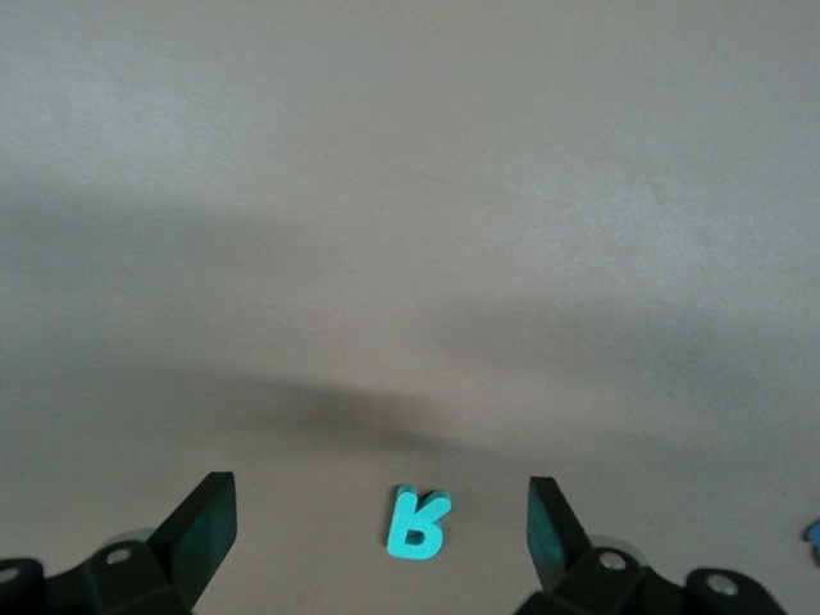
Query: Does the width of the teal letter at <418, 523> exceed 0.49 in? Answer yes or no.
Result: Yes
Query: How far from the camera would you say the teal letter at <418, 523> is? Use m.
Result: 0.233 m
